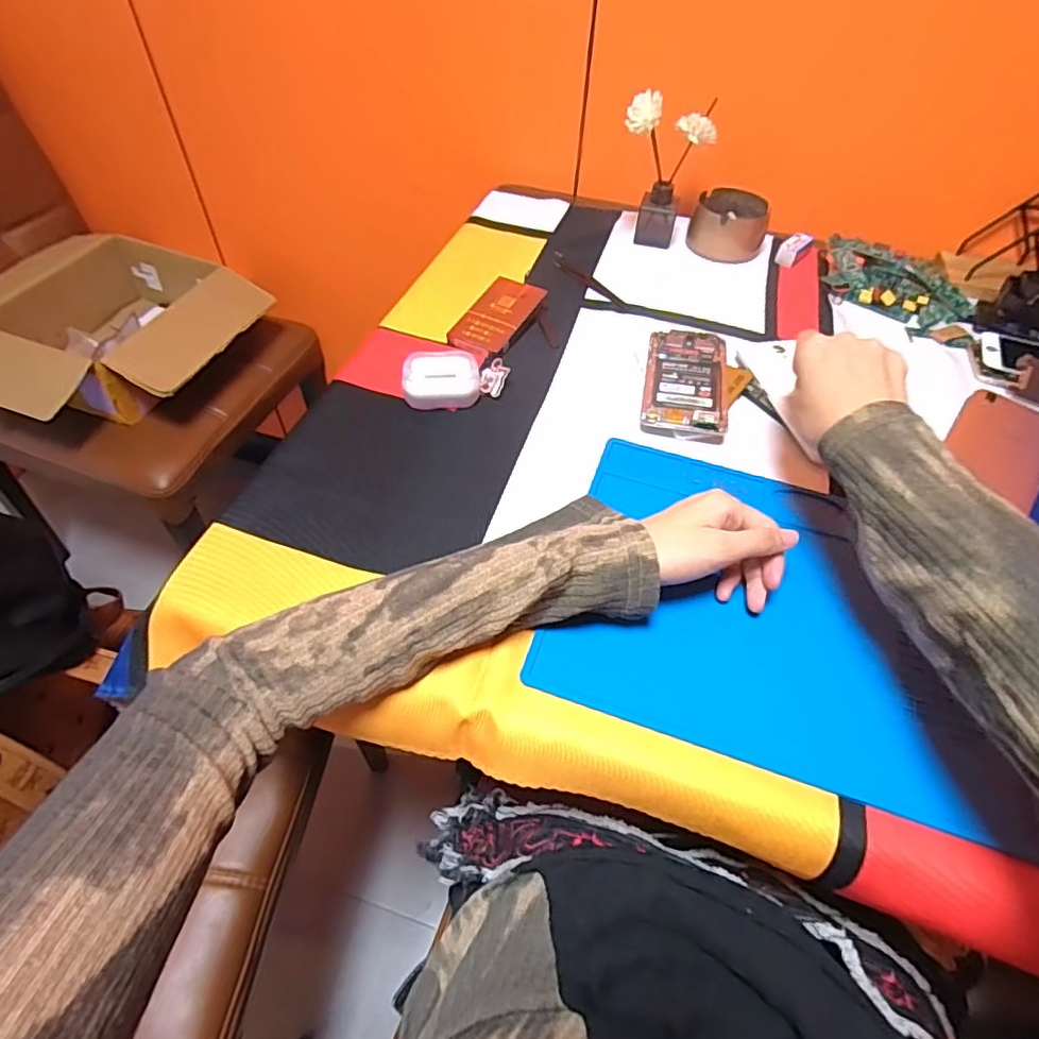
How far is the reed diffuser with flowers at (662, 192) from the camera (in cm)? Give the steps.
Endpoints: (656, 90), (652, 247)
Actual size ≈ 17.6 cm
Apparent size = √((656 − 652)² + (247 − 90)²) = 157 px
Focal length ≈ 600 px
Depth = focal length × actual size ÷ apparent size = 600 × 17.6 ÷ 157 = 67.3 cm
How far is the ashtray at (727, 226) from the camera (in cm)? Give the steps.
Endpoints: (687, 227), (768, 226)
Actual size ≈ 9.6 cm
Apparent size = √((768 − 687)² + (227 − 226)²) = 81 px
Depth = focal length × actual size ÷ apparent size = 600 × 9.6 ÷ 81 = 71.1 cm
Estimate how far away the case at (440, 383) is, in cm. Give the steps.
Endpoints: (401, 380), (480, 380)
Actual size ≈ 6.8 cm
Apparent size = 480 − 401 = 79 px
Depth = focal length × actual size ÷ apparent size = 600 × 6.8 ÷ 79 = 51.6 cm
